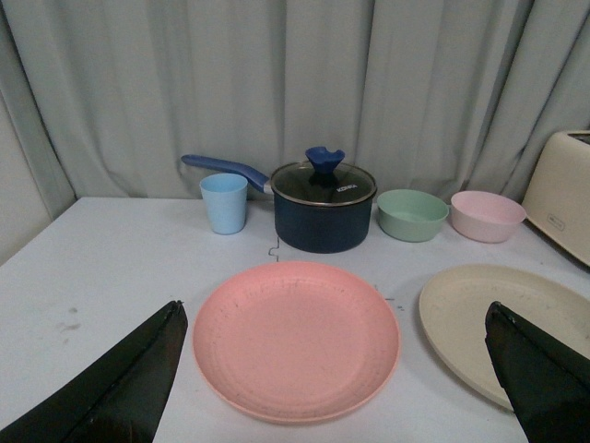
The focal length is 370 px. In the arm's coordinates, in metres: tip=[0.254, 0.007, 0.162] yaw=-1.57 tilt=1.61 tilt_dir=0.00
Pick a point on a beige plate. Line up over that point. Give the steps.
Beige plate: at (457, 295)
Going straight down, the gripper lands: below the image
Offset right in the image ≈ 0.213 m
Offset up in the image ≈ 0.298 m
Image right, in the arm's axes = (cos(yaw), sin(yaw)) = (cos(-1.57), sin(-1.57)) = (0.001, -1.000)
Image up, in the arm's axes = (-sin(yaw), cos(yaw)) = (1.000, 0.001)
Move = offset right × image right + offset up × image up = 0.213 × (0.001, -1.000) + 0.298 × (1.000, 0.001) = (0.298, -0.213) m
Goal = tip + move = (0.254, 0.007) + (0.298, -0.213) = (0.552, -0.206) m
Length of the move = √(0.298² + (-0.213)²) = 0.366 m
Lined up before the move (within 0.02 m)? 0.366 ≥ 0.02, so no
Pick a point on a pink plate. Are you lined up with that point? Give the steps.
Pink plate: at (296, 339)
Going straight down, the gripper lands: below the image
Offset right in the image ≈ 0.004 m
Offset up in the image ≈ 0.238 m
Image right, in the arm's axes = (cos(yaw), sin(yaw)) = (cos(-1.57), sin(-1.57)) = (0.001, -1.000)
Image up, in the arm's axes = (-sin(yaw), cos(yaw)) = (1.000, 0.001)
Move = offset right × image right + offset up × image up = 0.004 × (0.001, -1.000) + 0.238 × (1.000, 0.001) = (0.238, -0.004) m
Goal = tip + move = (0.254, 0.007) + (0.238, -0.004) = (0.492, 0.003) m
Length of the move = √(0.238² + (-0.004)²) = 0.238 m
Lined up (within 0.02 m)? 0.238 ≥ 0.02, so no
